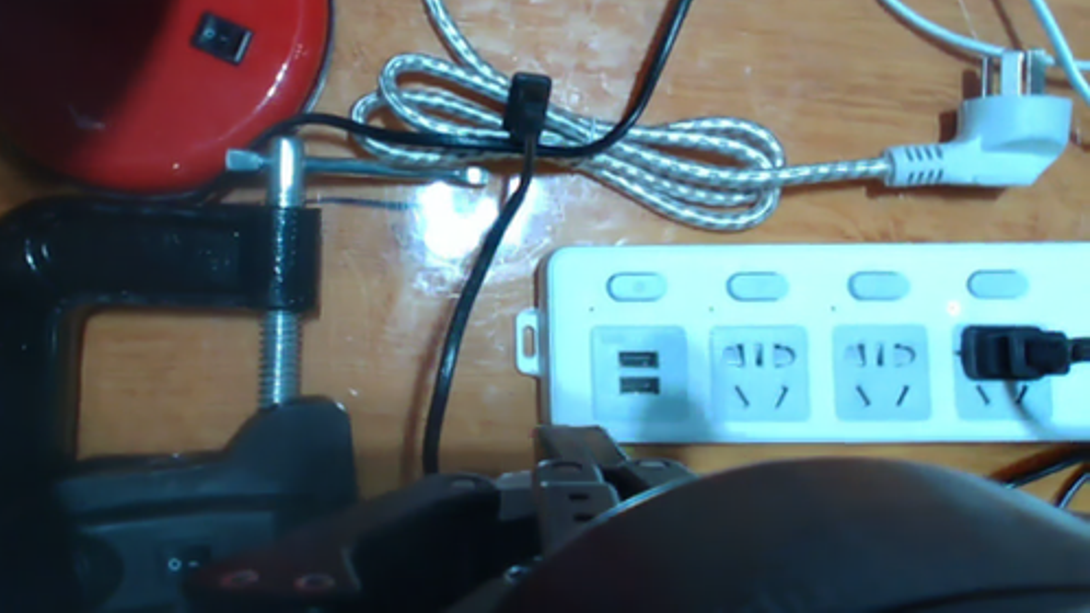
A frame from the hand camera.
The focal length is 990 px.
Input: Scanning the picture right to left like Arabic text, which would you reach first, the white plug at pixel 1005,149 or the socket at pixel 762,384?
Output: the white plug
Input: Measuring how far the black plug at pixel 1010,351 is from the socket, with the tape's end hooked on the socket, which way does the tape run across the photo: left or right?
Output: right
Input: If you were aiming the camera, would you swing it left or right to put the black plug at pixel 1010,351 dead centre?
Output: right
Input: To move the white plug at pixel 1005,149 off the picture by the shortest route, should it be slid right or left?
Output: right
